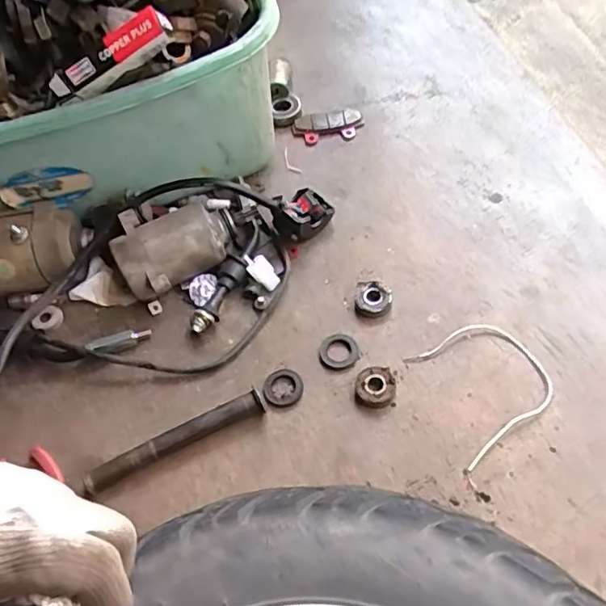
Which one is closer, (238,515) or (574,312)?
(238,515)

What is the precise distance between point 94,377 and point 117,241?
11.8 cm

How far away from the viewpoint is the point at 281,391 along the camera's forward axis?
45.4 cm

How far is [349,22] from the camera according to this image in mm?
711

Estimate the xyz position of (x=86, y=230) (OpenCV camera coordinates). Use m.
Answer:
(-0.199, -0.066, 0.521)

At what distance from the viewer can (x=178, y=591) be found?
28.2 centimetres

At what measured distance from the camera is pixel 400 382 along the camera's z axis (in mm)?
448

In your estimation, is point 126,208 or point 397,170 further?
point 397,170

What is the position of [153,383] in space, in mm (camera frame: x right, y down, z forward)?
(-126, 68, 476)

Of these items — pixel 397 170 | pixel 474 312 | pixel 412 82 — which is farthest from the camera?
pixel 412 82

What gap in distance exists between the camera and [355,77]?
0.662m

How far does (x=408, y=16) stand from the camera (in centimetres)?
71.0

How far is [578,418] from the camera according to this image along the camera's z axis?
415 millimetres

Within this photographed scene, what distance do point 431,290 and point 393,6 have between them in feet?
1.436

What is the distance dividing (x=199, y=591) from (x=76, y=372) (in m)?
0.265

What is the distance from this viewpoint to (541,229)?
510mm

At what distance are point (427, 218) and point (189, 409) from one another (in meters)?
0.277

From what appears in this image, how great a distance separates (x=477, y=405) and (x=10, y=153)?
413mm

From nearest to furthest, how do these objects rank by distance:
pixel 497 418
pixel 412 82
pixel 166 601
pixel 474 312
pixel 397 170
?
pixel 166 601
pixel 497 418
pixel 474 312
pixel 397 170
pixel 412 82

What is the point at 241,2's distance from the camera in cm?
46.4

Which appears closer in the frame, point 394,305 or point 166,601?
point 166,601

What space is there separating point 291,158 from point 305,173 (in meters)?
0.030

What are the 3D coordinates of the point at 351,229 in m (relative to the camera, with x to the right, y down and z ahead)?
(0.046, -0.069, 0.534)
